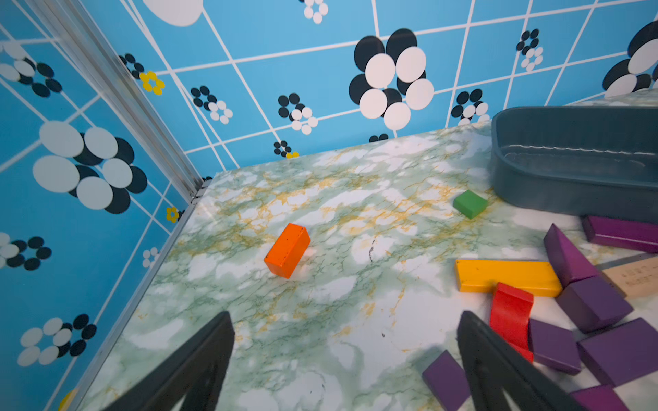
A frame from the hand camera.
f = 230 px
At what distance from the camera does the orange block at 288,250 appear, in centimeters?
It's roughly 29.0 centimeters from the lens.
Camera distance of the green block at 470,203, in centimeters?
Roughly 31.3 centimeters.
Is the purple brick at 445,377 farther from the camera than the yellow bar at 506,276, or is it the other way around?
I'd go with the yellow bar.
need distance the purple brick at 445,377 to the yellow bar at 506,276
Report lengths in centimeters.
Looks like 11.5 centimeters.
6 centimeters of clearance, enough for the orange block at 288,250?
Yes
